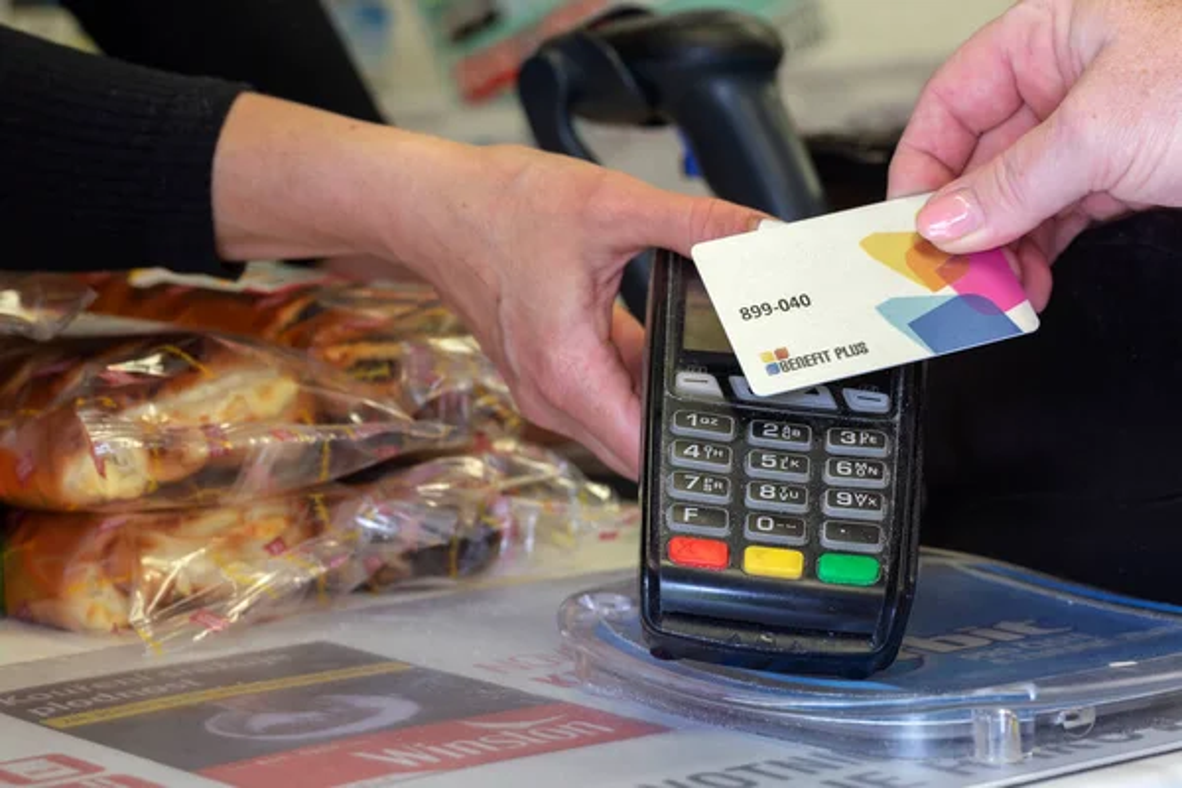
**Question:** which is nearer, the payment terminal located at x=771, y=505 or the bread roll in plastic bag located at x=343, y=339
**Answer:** The payment terminal

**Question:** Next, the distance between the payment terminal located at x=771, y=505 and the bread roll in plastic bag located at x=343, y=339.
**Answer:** Approximately 10 inches

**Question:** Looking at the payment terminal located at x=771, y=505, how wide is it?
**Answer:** Approximately 3 inches

